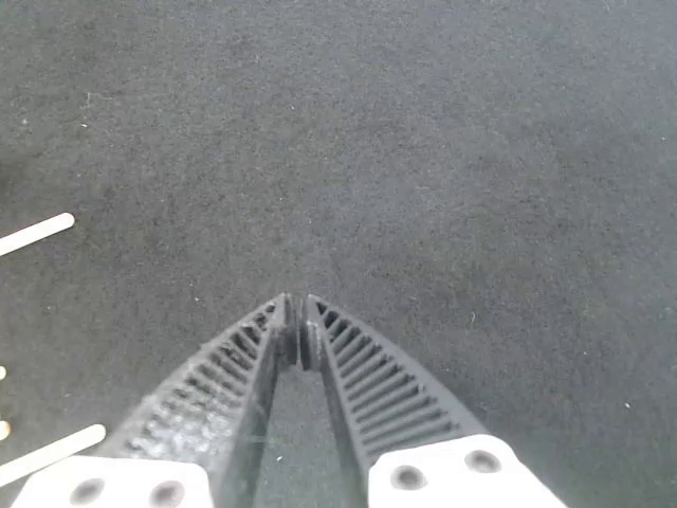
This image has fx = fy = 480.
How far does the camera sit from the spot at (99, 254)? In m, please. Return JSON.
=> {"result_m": 0.181}
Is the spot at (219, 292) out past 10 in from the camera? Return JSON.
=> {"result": false}
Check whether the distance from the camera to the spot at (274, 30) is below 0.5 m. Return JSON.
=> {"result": true}
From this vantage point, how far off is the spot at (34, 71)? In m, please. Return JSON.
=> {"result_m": 0.211}
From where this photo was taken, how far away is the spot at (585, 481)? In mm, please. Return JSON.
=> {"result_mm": 151}
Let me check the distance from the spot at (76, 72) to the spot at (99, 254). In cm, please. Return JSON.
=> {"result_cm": 8.9}
